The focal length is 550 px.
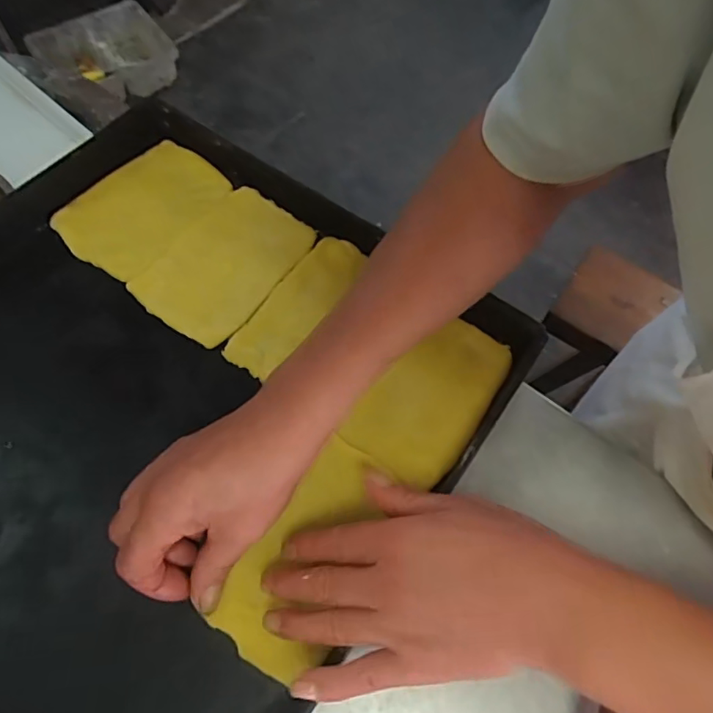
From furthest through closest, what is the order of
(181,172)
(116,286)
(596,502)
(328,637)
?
(181,172) → (116,286) → (596,502) → (328,637)

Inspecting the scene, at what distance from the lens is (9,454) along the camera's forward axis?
39.3 cm

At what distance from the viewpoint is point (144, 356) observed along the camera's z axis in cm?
43.0

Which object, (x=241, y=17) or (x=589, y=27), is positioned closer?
(x=589, y=27)

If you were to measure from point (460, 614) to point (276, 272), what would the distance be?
0.305 metres

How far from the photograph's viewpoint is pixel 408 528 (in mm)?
296

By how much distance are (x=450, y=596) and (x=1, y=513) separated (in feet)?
0.993

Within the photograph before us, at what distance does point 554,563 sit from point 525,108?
0.780ft

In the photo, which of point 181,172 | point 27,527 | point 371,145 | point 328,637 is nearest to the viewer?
point 328,637

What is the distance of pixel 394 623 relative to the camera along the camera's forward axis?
282mm

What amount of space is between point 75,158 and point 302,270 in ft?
0.732

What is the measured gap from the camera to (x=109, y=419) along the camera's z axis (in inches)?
16.03

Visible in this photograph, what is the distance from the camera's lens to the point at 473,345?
435 mm

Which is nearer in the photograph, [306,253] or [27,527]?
[27,527]

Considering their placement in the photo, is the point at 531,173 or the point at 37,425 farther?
the point at 37,425

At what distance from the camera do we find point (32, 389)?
0.416 m

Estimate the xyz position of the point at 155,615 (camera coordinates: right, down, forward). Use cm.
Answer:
(-12.8, 16.4, 34.6)

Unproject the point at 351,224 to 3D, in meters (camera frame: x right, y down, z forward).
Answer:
(-0.004, -0.109, 0.452)

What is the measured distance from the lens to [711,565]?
37.1 centimetres

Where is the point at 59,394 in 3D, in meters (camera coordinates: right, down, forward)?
(-0.226, 0.029, 0.416)

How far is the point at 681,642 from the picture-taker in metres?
0.239

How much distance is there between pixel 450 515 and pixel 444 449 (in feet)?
0.358

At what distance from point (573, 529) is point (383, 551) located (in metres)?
0.174
